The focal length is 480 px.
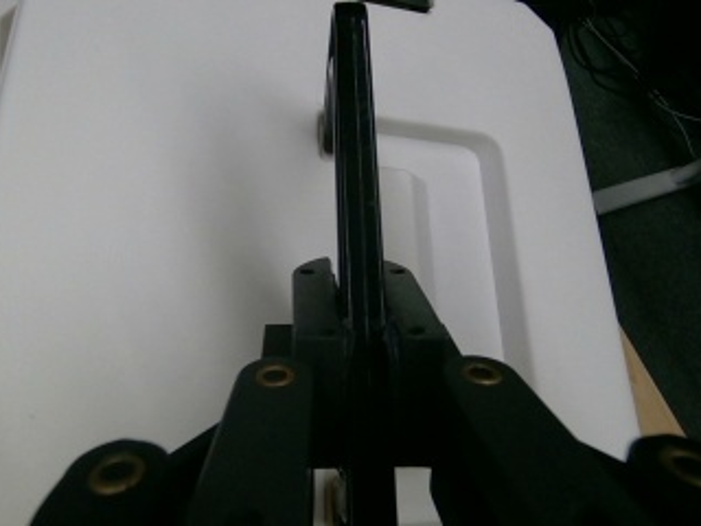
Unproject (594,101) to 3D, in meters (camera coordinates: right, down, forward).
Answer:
(0.822, -0.545, 1.684)

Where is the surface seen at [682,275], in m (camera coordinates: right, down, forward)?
(0.960, 0.035, 1.468)

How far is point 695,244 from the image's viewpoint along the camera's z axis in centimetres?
152.8

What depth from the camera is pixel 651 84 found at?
175.6 cm

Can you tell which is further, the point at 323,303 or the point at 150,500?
the point at 323,303

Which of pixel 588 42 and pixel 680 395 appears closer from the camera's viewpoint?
pixel 680 395

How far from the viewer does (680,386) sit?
133.4 centimetres

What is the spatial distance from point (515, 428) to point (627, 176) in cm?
180.2

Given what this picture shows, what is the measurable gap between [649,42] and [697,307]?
0.99m

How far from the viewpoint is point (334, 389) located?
7.9 centimetres

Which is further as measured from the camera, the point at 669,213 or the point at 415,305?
the point at 669,213

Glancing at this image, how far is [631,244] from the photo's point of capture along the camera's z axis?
1.45 meters

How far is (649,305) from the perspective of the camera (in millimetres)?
1391

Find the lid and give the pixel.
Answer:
(141,220)

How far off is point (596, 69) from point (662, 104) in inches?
10.02

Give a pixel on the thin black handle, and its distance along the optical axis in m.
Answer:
[353,165], 0.098 m

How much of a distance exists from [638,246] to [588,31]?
2.815 feet

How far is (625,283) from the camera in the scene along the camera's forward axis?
1.39 metres

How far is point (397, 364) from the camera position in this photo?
0.08 meters
